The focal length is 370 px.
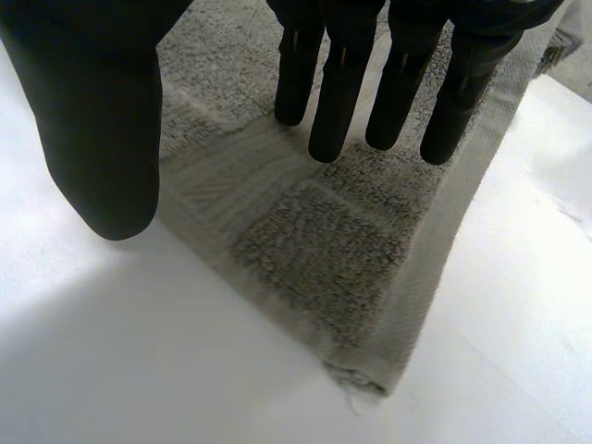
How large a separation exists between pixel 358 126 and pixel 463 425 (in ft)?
0.440

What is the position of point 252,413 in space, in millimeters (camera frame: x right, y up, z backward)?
(-11, -53, -99)

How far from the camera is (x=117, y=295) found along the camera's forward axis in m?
0.106

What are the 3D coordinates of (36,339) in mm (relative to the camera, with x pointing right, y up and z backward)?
(-66, -31, -93)

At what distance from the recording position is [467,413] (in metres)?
0.122

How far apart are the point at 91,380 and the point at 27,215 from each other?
0.055 m

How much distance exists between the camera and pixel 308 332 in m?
0.120

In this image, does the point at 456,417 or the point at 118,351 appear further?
the point at 456,417

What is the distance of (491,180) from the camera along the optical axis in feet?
0.741

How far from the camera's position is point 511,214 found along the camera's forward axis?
0.209 meters

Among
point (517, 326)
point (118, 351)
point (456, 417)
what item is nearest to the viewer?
point (118, 351)

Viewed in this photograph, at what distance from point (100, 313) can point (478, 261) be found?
159 millimetres

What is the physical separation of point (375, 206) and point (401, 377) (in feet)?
0.228

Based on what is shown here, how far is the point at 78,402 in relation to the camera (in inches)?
3.49

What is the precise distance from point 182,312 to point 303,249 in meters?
0.049

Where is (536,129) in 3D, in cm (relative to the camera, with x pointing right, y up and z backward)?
(21.8, 8.1, -32.3)

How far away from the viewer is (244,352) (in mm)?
108

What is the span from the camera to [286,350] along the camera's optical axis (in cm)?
11.4

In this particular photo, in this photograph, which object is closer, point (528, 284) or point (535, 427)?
point (535, 427)

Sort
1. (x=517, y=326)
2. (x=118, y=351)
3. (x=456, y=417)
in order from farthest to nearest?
1. (x=517, y=326)
2. (x=456, y=417)
3. (x=118, y=351)

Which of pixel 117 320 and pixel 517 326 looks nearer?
pixel 117 320

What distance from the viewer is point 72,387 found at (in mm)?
90

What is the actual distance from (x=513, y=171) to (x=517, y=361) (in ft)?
0.491
